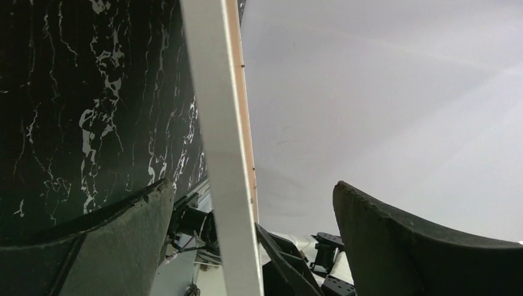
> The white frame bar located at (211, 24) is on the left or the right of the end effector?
Left
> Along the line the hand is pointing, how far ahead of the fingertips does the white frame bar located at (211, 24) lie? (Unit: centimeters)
~6.4 centimeters
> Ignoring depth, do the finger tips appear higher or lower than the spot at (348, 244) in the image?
Higher
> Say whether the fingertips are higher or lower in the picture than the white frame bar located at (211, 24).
Lower
